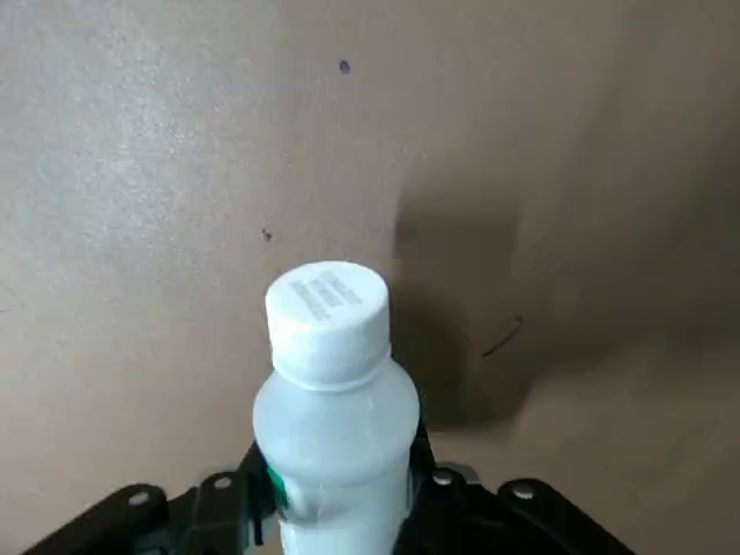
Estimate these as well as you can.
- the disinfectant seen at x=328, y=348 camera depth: 10 centimetres
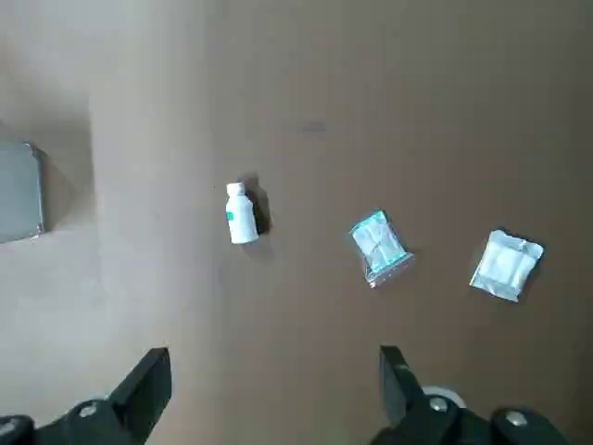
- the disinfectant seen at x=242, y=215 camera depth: 59 centimetres
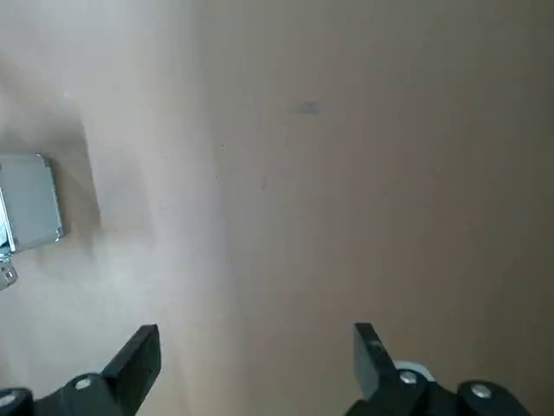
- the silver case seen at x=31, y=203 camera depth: 56 centimetres
